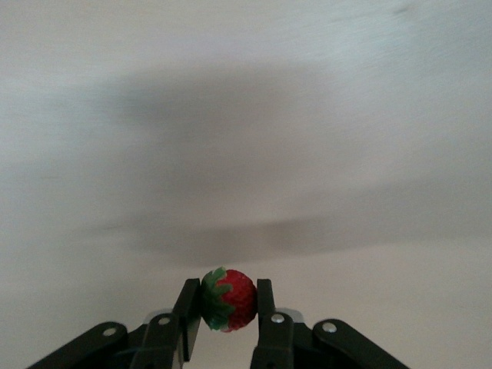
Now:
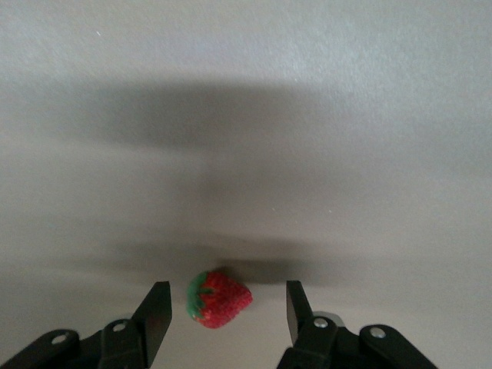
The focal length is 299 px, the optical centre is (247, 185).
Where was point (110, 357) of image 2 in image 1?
on the gripper
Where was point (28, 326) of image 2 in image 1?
[467, 348]
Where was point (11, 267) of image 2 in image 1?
[465, 302]
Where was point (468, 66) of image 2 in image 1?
out of view
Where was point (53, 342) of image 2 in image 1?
on the gripper
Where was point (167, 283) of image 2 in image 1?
on the gripper
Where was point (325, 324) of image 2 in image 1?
on the gripper
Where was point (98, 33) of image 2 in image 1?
out of view
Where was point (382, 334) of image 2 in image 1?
on the gripper
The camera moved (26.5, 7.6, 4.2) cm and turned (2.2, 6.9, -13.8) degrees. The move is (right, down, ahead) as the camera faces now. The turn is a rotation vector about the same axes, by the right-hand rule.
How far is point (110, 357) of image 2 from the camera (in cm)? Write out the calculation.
Match in image 1: it moves with the camera, so can't triangulate
Depth by eye ≈ 8.9 cm
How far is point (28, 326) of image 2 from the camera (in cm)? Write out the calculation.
Match in image 1: (467, 348)
Lens distortion: small
Corrected for the turn = (467, 348) rotated by (-2.2, -6.9, 13.8) degrees = (378, 393)
Shift in x = 378 − 28 = 350 px
Pixels from centre = 378 − 247 = 131 px
Depth = (focal length × move right − pixels from centre × move ahead) ÷ shift = (299 × 26.5 − 131 × 4.2) ÷ 350 = (7923.5 − 550.2) ÷ 350 = 7373.3 ÷ 350 = 21.1 cm
